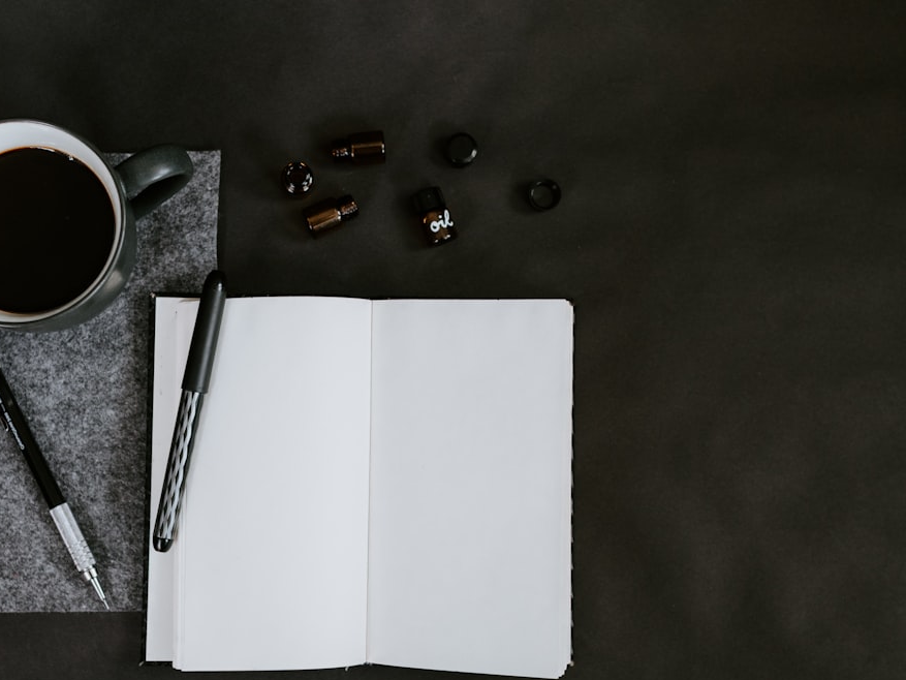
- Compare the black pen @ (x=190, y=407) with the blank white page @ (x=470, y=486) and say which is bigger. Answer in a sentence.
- Out of the black pen @ (x=190, y=407) and the blank white page @ (x=470, y=486), the one that is bigger in person is the blank white page.
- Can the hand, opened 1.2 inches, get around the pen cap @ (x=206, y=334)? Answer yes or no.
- yes
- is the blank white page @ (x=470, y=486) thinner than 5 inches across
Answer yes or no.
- yes
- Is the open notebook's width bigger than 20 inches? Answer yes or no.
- no
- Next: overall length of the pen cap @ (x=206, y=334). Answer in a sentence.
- The overall length of the pen cap @ (x=206, y=334) works out to 2.3 inches.
